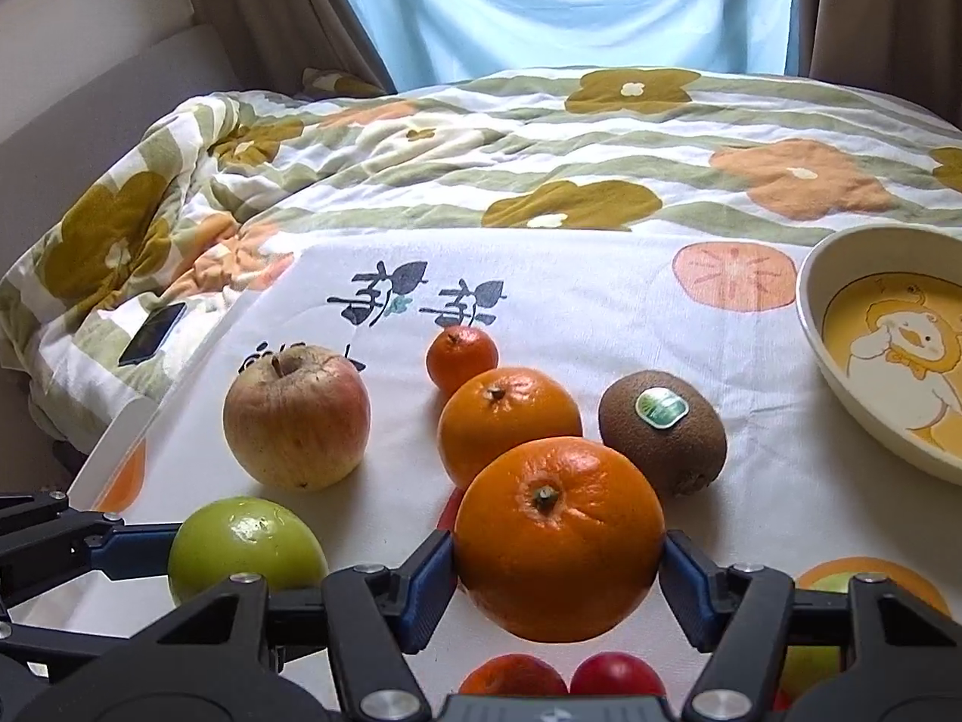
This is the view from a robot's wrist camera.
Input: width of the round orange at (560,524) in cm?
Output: 4.9 cm
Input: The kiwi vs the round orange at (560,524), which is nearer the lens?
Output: the round orange
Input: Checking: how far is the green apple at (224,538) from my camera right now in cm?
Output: 14.9 cm
